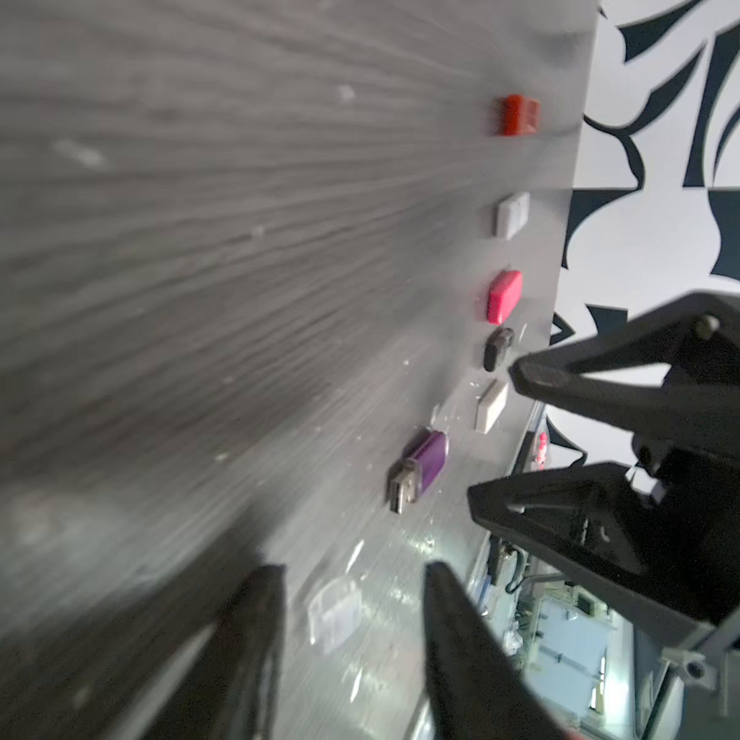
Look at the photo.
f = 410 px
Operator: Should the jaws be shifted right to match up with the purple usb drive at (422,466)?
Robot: yes
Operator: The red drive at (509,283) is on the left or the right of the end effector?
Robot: right
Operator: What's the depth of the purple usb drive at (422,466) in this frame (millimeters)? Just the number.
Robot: 162
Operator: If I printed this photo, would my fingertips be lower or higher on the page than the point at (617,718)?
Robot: higher
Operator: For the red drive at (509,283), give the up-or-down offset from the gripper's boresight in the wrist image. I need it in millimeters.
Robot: up 11
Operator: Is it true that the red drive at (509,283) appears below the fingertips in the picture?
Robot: no
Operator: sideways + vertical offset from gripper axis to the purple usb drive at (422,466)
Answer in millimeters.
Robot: right 30, down 21
